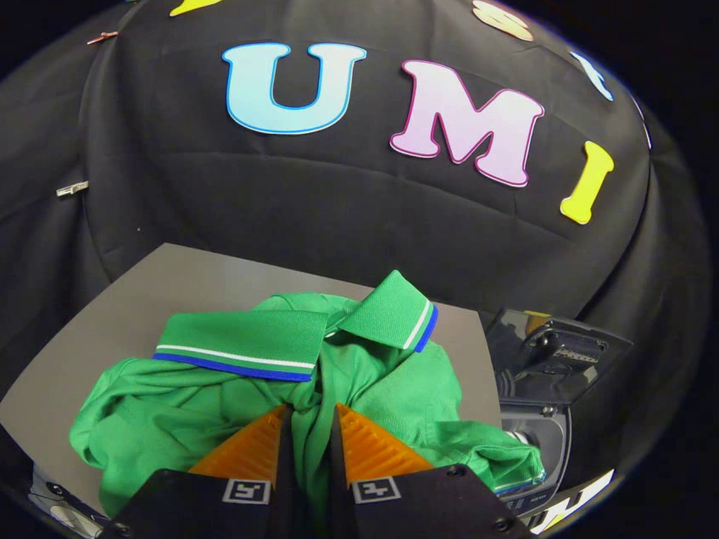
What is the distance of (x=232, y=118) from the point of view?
1.728 feet

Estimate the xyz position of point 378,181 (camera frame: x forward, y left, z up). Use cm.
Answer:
(66.5, -5.5, 25.6)

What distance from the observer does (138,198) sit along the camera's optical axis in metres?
0.628

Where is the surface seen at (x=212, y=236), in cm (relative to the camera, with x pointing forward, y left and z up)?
(74.4, 44.3, 12.5)

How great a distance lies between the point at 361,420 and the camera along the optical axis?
11.5 cm

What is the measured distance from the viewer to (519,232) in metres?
0.733

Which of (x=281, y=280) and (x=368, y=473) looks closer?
(x=368, y=473)

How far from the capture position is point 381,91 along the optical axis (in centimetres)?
51.5

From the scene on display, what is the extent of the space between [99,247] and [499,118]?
1300 millimetres

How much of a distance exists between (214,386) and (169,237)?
83.2 cm

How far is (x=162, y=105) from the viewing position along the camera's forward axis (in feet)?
1.487

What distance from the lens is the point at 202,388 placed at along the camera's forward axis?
130 mm

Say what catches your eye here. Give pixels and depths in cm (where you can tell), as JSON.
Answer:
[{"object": "grey counter", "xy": [60, 367]}, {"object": "green shirt", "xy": [186, 401], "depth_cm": 12.1}, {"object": "washer", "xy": [543, 384]}]

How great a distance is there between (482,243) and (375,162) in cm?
41.0

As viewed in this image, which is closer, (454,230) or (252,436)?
(252,436)

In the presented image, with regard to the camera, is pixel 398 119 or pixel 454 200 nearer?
pixel 398 119

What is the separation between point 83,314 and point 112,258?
0.698 metres

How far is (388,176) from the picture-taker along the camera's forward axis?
2.152ft
